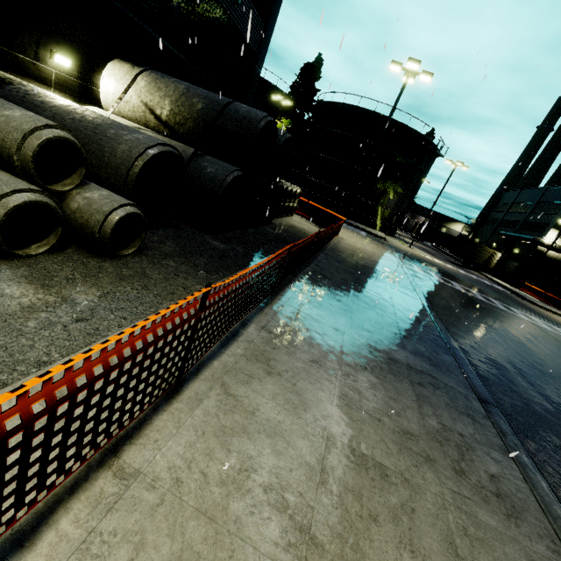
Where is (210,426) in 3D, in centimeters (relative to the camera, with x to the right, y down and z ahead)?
(-62, 130, 249)

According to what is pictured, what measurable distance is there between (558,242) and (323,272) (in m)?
46.7

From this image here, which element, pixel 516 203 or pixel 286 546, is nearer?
pixel 286 546

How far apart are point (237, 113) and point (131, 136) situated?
11.5ft

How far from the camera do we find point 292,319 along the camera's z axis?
16.2 feet

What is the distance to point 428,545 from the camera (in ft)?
7.44

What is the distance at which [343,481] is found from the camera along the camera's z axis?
249 centimetres

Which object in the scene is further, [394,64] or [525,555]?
[394,64]

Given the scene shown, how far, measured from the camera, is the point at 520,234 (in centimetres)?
4184

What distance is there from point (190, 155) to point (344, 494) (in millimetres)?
8298

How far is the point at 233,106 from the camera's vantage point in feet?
27.3

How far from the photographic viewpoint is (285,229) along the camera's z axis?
1351 cm

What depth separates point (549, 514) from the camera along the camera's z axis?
303cm

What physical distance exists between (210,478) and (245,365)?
54.3 inches

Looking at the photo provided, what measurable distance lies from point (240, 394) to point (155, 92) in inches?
376

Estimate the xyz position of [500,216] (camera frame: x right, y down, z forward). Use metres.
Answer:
(41.34, -11.92, 52.59)

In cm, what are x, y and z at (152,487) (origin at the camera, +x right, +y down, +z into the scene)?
(-88, 142, 192)

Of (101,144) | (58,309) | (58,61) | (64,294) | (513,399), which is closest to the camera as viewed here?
(58,309)

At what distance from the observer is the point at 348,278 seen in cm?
901

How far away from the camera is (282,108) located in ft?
116

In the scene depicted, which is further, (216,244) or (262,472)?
(216,244)

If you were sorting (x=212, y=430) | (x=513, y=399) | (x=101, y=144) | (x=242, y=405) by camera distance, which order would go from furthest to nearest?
(x=513, y=399) > (x=101, y=144) > (x=242, y=405) > (x=212, y=430)

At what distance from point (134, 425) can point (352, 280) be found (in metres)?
7.71
